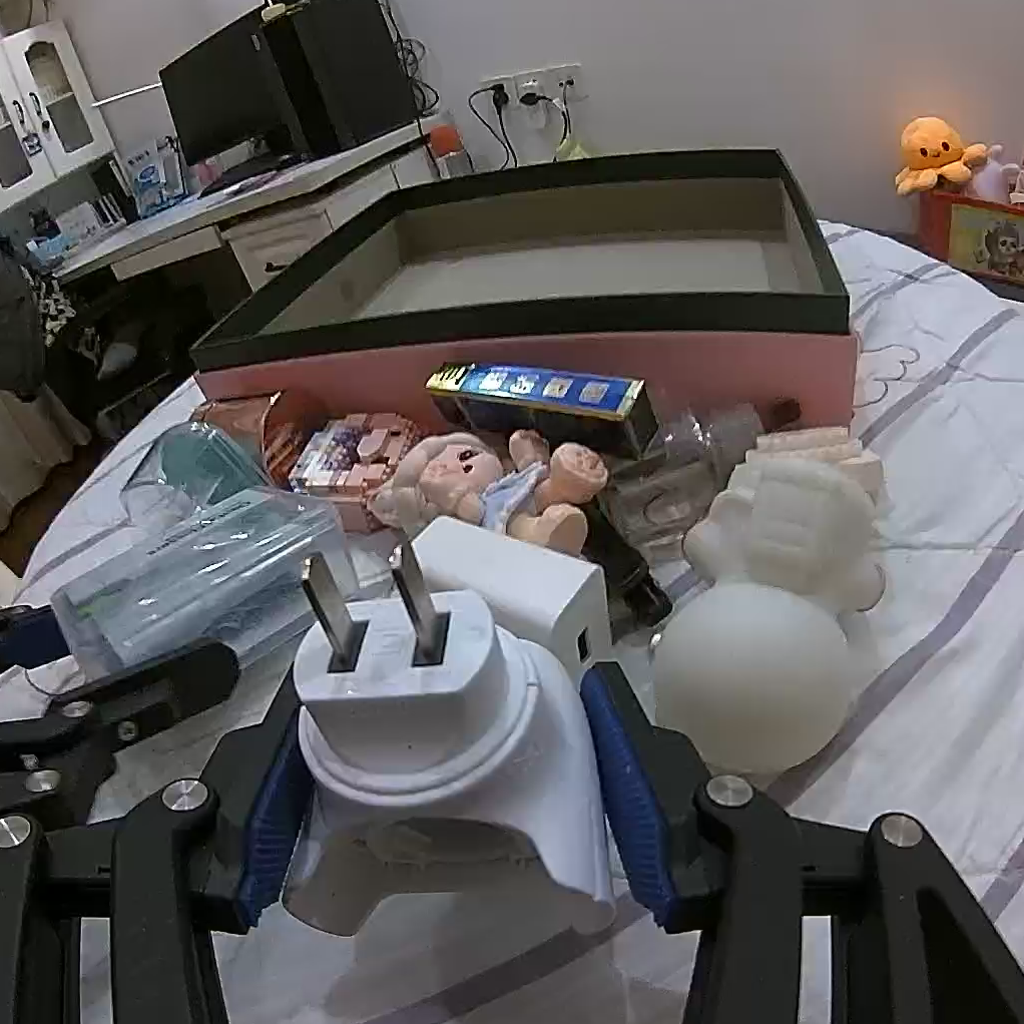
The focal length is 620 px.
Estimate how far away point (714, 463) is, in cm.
18.0
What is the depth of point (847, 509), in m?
0.115
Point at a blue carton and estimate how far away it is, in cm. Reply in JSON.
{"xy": [544, 398], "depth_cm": 18.1}
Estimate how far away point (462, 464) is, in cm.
18.9
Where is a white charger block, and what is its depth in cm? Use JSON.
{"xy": [524, 578], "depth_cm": 14.2}
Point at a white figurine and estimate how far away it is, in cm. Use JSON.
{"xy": [775, 598], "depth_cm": 11.5}
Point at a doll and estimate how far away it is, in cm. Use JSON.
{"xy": [464, 478], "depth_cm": 18.0}
